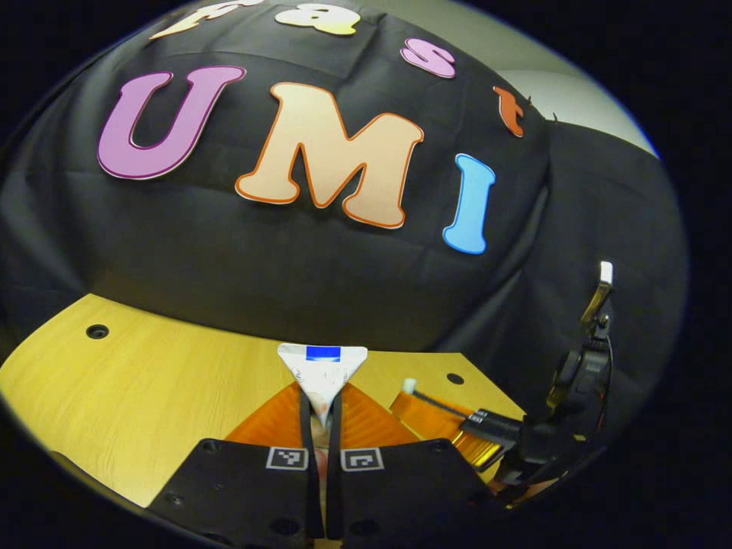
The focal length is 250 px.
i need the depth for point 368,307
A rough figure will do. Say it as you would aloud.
Fifty-four centimetres.
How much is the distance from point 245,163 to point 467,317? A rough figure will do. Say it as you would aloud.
Seventy centimetres.
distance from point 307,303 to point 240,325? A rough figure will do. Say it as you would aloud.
Fifteen centimetres.
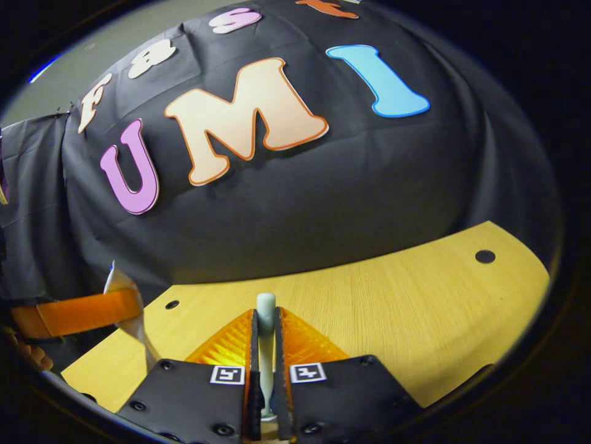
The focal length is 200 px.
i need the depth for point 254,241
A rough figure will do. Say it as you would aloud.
Forty-eight centimetres.
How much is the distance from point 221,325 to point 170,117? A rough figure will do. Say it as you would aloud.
Fifty-nine centimetres.
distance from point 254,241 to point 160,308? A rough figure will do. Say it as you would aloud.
Thirty-nine centimetres.
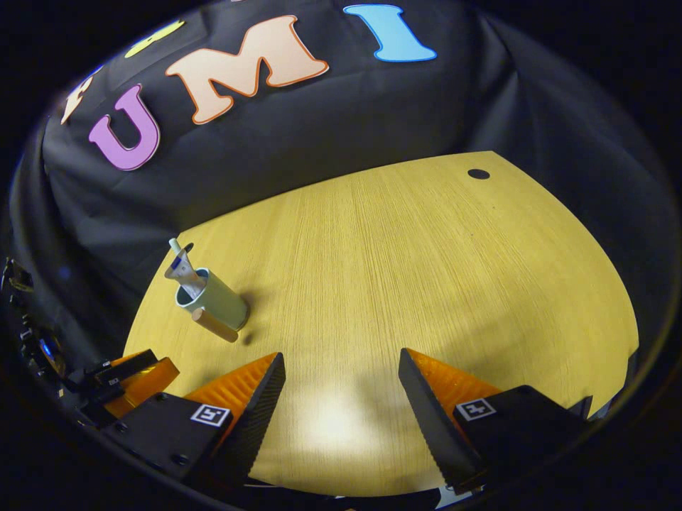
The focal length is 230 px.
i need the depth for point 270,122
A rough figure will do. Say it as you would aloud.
Thirty-nine centimetres.
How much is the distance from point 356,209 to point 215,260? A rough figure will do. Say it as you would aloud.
Thirty-one centimetres.
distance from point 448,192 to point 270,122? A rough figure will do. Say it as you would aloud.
Forty centimetres.
